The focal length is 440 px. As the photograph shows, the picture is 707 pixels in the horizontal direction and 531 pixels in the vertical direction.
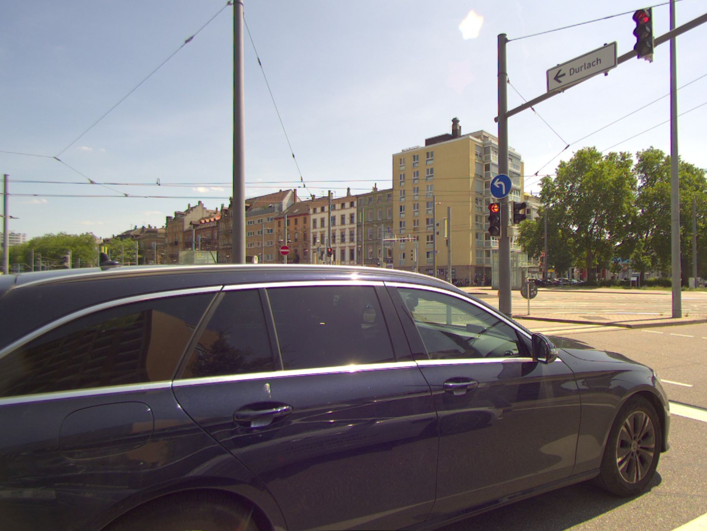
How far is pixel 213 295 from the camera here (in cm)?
192

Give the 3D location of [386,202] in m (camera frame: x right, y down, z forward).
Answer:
(6.19, -11.10, 79.35)

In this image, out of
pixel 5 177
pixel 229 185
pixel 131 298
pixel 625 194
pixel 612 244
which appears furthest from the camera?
pixel 612 244

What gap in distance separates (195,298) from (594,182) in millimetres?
65124

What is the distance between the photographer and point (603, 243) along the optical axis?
6521 cm

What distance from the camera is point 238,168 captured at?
30.4 feet

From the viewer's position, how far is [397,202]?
77.8 meters

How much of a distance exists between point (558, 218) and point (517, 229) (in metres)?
14.7

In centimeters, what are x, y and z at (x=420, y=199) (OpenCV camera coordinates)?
(1139, -1071, 7400)

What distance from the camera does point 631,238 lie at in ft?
201

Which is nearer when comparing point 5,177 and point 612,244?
point 5,177

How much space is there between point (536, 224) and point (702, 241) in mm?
22530

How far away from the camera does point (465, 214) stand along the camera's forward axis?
2666 inches

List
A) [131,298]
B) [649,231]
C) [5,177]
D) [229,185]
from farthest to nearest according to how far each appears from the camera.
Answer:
[649,231], [5,177], [229,185], [131,298]

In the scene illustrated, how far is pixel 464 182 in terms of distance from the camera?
68093 millimetres

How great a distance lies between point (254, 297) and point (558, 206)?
6852cm

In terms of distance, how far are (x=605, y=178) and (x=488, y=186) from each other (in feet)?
180

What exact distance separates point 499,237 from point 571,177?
14.3 metres

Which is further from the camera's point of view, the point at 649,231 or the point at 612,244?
the point at 612,244

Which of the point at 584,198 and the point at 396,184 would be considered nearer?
the point at 584,198

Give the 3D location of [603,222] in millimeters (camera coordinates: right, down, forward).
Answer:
(35608, -5840, 60698)

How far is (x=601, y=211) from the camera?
6051cm

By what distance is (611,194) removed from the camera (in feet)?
185
